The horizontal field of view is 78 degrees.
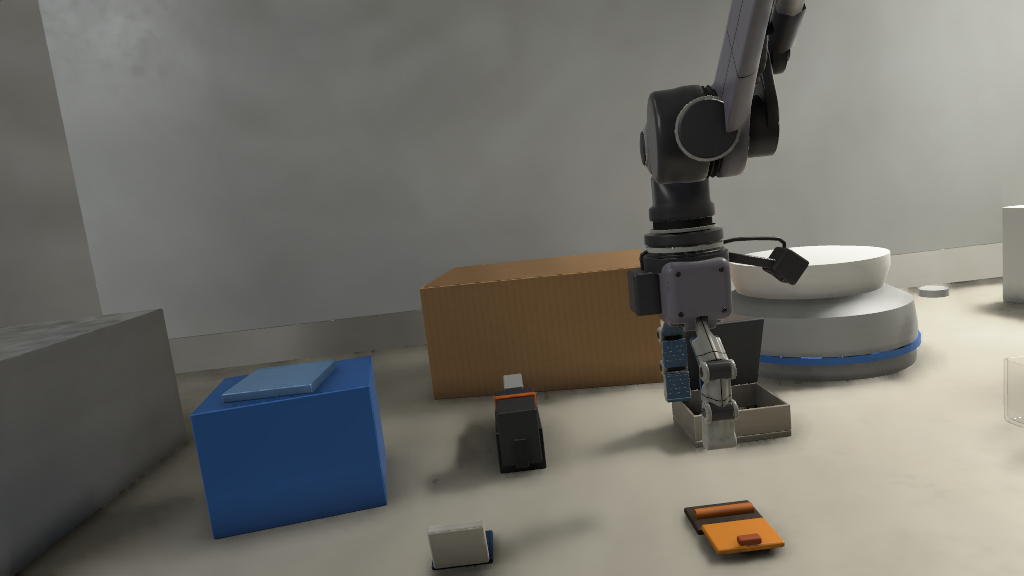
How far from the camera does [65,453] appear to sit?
2.237 feet

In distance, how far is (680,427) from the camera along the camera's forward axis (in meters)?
0.76

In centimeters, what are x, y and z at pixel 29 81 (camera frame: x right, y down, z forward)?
(-142.7, -61.1, 186.4)

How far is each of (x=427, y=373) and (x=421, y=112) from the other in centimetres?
52.5

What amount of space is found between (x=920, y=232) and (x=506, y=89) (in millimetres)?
927

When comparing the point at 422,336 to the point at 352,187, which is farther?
the point at 422,336

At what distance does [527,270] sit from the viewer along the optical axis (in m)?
1.04

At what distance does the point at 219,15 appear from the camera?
4.055ft

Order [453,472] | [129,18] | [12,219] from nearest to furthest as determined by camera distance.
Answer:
[453,472]
[129,18]
[12,219]

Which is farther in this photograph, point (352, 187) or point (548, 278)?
point (352, 187)

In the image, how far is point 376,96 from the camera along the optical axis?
126.6 centimetres

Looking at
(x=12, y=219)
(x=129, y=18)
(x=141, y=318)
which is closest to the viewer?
(x=141, y=318)

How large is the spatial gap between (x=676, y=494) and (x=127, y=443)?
668 millimetres

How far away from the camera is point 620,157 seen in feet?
4.26

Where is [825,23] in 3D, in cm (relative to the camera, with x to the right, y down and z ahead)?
(63.4, -53.5, 127.6)

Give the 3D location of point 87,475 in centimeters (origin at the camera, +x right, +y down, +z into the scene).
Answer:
(-48.0, 21.2, 71.2)

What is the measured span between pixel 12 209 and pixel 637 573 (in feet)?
7.21

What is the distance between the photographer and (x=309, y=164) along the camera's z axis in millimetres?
1280

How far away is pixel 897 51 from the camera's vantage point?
1288 millimetres

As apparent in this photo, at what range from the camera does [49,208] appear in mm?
1915

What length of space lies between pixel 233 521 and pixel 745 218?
3.623 ft

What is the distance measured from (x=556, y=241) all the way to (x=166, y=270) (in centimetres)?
80.8

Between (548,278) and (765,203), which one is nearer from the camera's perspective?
(548,278)
